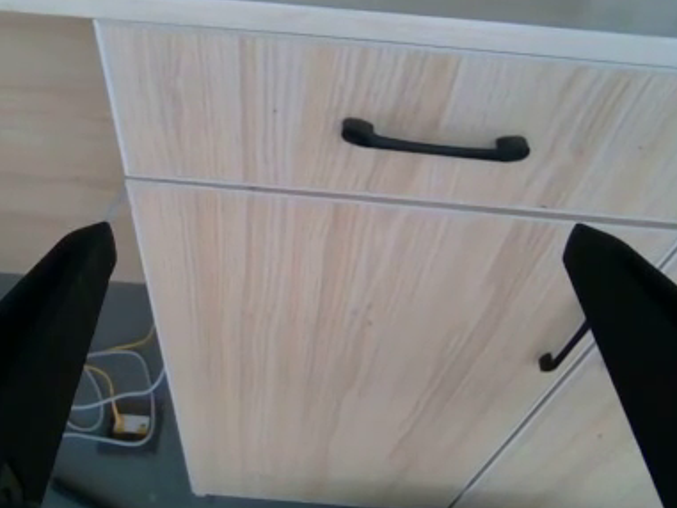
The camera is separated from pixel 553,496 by 0.941 m.
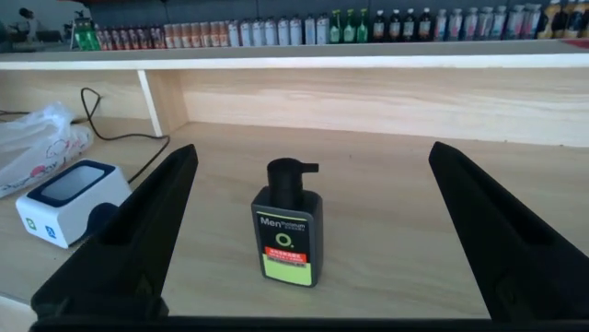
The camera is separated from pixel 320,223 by 0.306 m.
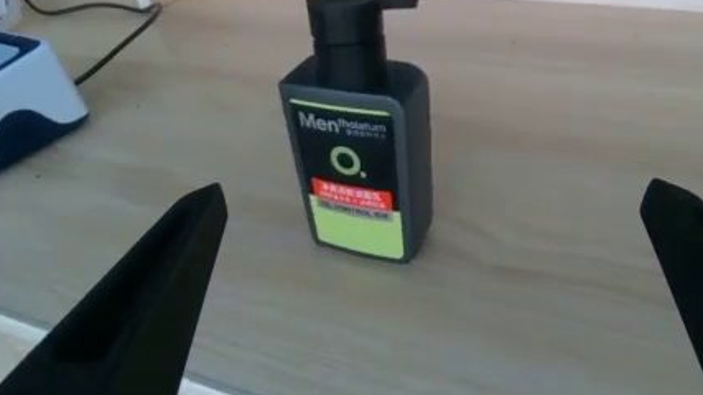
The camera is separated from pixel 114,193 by 0.382 m.
